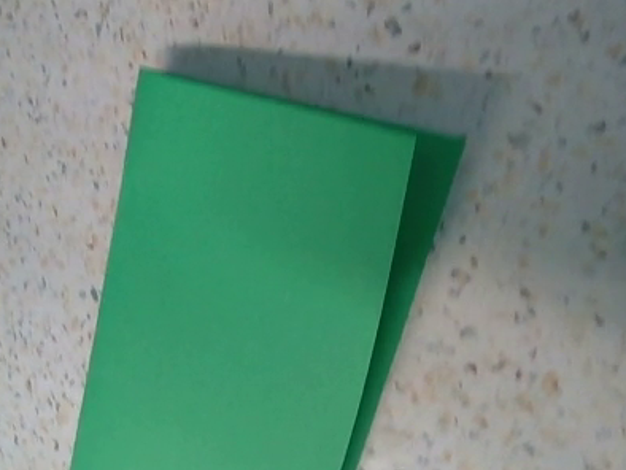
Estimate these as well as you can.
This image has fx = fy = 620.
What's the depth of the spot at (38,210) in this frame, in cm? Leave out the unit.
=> 21
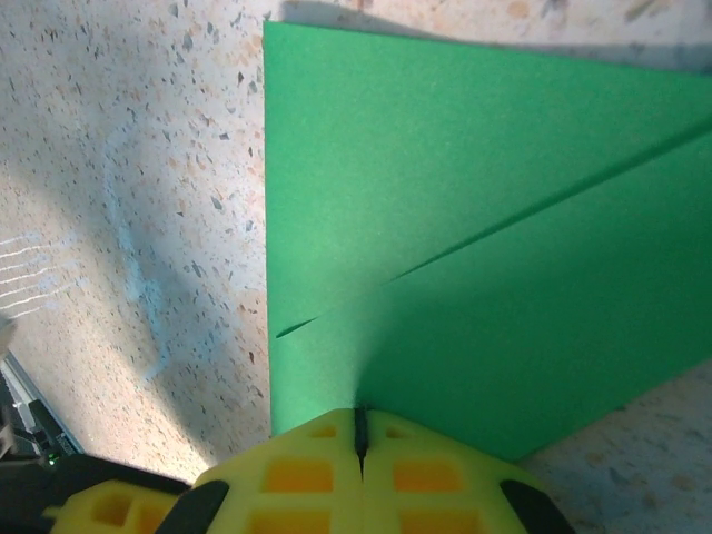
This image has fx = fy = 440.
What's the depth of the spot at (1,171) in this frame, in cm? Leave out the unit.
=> 24
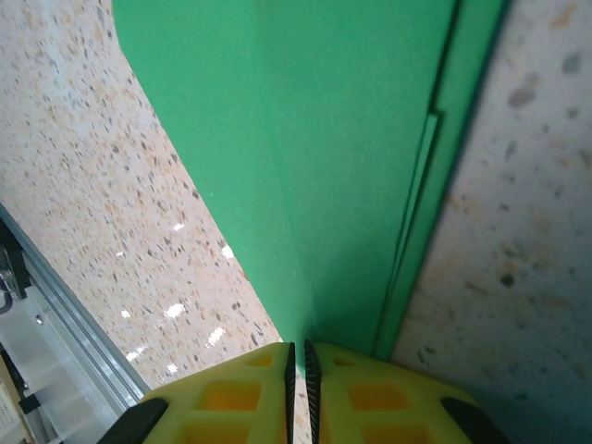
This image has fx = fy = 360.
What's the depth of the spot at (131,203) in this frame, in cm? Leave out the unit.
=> 13
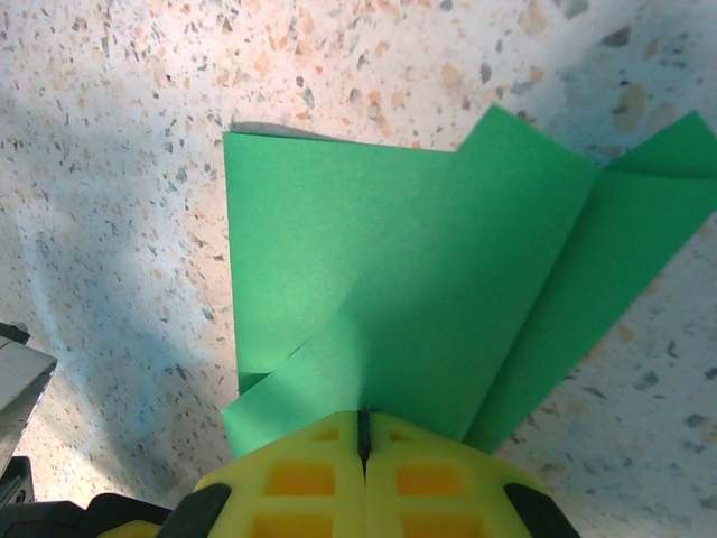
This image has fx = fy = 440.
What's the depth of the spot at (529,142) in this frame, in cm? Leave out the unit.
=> 6
